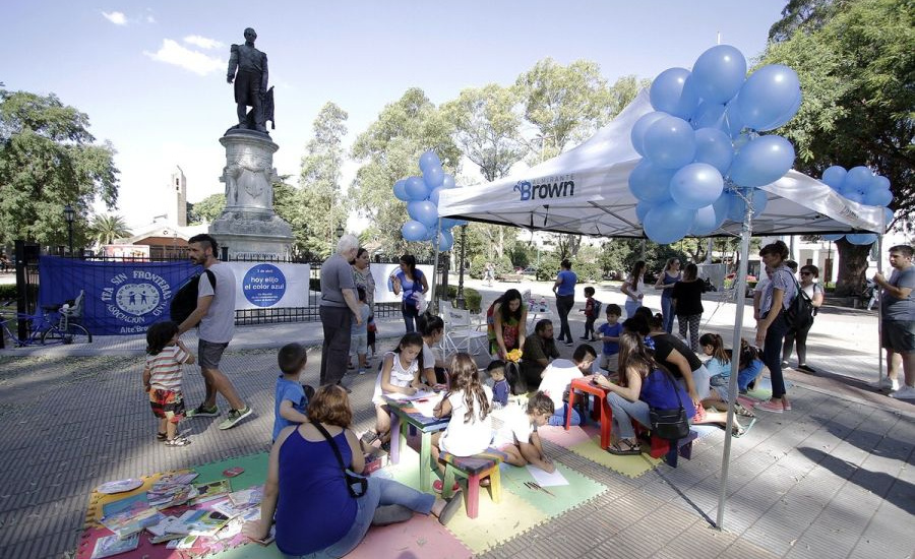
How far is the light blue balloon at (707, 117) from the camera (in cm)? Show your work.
Endpoints: (692, 115), (723, 115)
True span ≈ 25.8 cm
Apparent span = 723 - 692 = 31 px
Focal length ≈ 440 px
Depth = focal length * true span / apparent span = 440 * 25.8 / 31 = 366.2 cm
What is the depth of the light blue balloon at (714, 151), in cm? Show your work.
Endpoints: (721, 130), (722, 174)
True span ≈ 32.3 cm
Apparent span = sqrt((722 - 721)^2 + (174 - 130)^2) = 44 px
Depth = focal length * true span / apparent span = 440 * 32.3 / 44 = 323.0 cm
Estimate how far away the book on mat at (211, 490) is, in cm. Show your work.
Endpoints: (191, 500), (230, 489)
True span ≈ 29.5 cm
Apparent span = sqrt((230 - 191)^2 + (500 - 489)^2) = 41 px
Depth = focal length * true span / apparent span = 440 * 29.5 / 41 = 316.6 cm
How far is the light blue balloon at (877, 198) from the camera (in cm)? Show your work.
Endpoints: (863, 196), (892, 199)
True span ≈ 39.7 cm
Apparent span = sqrt((892 - 863)^2 + (199 - 196)^2) = 29 px
Depth = focal length * true span / apparent span = 440 * 39.7 / 29 = 602.3 cm
